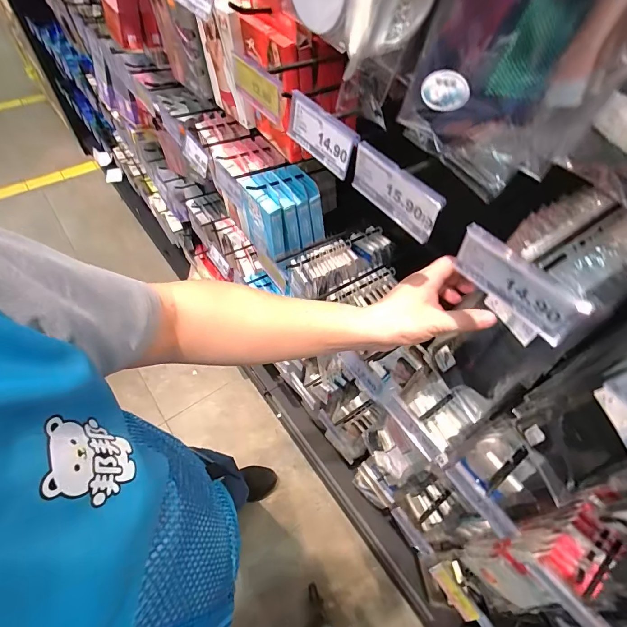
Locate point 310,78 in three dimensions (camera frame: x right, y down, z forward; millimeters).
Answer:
(-4, -334, 511)

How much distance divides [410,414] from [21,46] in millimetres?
2394

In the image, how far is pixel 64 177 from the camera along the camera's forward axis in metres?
1.837

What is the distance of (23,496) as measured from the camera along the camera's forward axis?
175mm

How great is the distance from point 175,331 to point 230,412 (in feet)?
3.492

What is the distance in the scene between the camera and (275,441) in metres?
1.342

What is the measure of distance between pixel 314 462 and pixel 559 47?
1.203 meters

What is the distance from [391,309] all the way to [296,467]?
3.528ft

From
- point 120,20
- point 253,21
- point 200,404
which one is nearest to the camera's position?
point 253,21

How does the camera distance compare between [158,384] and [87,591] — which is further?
[158,384]

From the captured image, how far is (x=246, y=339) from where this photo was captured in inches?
15.46

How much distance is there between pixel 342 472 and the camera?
1168 mm

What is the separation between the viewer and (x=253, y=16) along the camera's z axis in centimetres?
48.5

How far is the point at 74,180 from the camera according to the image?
1.815m

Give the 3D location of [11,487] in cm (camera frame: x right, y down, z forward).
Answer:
(-14.3, 8.2, 17.0)

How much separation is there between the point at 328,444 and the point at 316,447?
41 millimetres

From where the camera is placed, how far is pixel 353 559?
1.126 m

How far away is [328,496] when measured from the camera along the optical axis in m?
1.232

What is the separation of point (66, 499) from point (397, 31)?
40.3cm

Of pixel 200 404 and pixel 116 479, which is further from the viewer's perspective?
pixel 200 404

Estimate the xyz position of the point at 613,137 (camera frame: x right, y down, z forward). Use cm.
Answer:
(17.8, -10.4, 21.3)

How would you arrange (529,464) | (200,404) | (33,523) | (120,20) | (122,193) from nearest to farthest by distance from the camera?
(33,523)
(529,464)
(120,20)
(200,404)
(122,193)

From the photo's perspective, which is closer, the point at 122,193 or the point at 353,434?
the point at 353,434
